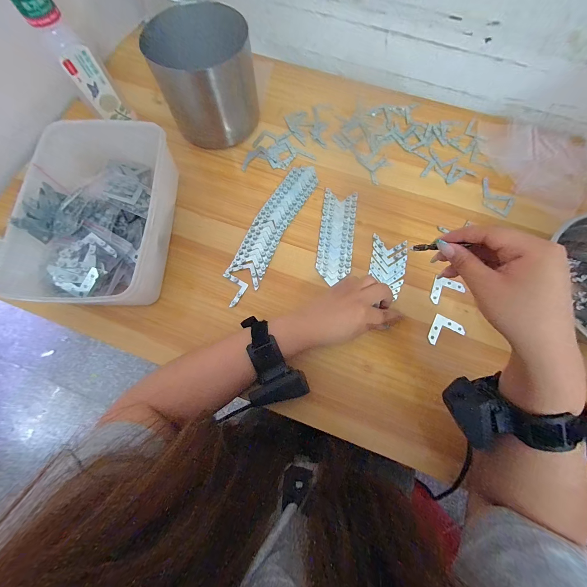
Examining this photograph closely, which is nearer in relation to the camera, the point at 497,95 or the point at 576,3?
the point at 576,3

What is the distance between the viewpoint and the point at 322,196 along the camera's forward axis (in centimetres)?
42.7

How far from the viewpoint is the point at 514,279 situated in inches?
7.90

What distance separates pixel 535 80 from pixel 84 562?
83.2cm

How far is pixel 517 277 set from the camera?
0.199 meters

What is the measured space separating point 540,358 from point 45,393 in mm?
1559

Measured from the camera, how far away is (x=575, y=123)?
0.449 m

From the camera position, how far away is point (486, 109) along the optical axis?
0.467 metres

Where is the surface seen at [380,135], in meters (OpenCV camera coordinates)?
(0.154, -0.280, 0.457)

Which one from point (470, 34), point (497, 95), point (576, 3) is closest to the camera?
point (576, 3)

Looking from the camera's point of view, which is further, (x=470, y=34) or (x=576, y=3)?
(x=470, y=34)

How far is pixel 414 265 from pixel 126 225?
43.1 cm

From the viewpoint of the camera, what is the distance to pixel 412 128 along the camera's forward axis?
461 millimetres

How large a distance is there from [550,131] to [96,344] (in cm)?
152.0

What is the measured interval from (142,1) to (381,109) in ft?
1.713

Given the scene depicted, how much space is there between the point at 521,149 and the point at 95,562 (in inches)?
30.49

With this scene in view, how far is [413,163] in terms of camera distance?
1.457 feet

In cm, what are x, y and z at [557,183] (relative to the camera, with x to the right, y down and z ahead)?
(43.3, -18.1, 42.4)

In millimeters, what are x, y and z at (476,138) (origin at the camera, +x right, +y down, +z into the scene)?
(321, -272, 453)

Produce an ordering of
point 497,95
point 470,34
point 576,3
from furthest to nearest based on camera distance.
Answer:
point 497,95 > point 470,34 > point 576,3

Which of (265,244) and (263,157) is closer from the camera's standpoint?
(265,244)

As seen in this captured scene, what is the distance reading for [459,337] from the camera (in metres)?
0.366

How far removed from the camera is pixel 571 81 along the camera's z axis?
1.319 feet
